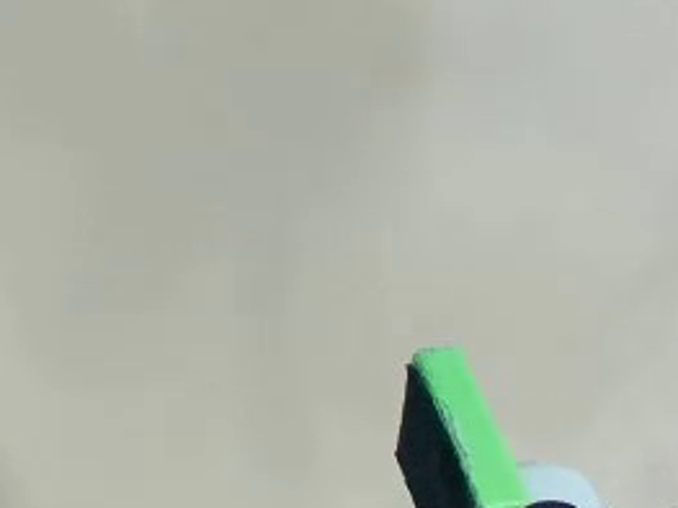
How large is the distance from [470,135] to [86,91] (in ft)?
0.560

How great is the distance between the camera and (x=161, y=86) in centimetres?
39.4

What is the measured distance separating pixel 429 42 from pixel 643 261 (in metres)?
0.141

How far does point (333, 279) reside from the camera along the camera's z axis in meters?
0.378

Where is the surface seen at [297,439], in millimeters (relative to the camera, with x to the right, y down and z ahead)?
(-14, 71, 353)

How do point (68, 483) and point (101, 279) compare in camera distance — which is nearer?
point (68, 483)

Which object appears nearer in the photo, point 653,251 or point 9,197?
point 9,197

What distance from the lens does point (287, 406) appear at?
14.02 inches

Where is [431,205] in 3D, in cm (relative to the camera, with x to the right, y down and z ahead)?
(4.0, -2.0, 39.9)

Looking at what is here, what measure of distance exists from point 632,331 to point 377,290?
0.116m

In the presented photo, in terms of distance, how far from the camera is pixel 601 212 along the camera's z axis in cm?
41.5

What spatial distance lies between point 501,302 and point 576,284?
3.7 cm

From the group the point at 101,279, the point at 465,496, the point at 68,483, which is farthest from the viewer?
the point at 101,279

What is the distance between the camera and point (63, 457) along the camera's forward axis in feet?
1.088

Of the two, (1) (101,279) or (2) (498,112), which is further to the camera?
(2) (498,112)

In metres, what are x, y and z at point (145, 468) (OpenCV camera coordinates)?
(-0.069, 0.080, 0.337)

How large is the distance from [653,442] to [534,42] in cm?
19.4

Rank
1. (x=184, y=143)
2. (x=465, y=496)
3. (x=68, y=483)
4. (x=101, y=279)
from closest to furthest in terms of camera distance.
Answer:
(x=465, y=496) → (x=68, y=483) → (x=101, y=279) → (x=184, y=143)

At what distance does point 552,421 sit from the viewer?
0.376 m

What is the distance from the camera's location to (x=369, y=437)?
0.359 m

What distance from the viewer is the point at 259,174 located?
388 millimetres

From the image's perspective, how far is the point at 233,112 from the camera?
1.300 ft

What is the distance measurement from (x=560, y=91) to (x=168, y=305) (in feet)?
0.690
